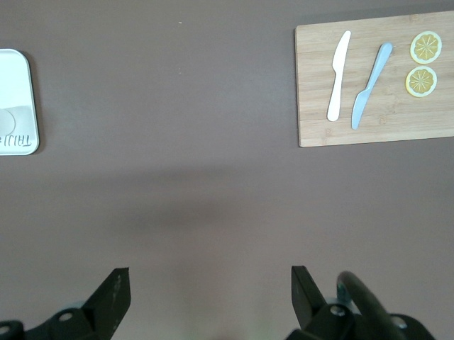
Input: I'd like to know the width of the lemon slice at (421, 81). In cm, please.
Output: Around 6.1cm across.
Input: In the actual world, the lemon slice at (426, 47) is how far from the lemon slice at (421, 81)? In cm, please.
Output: My estimate is 6.5cm.
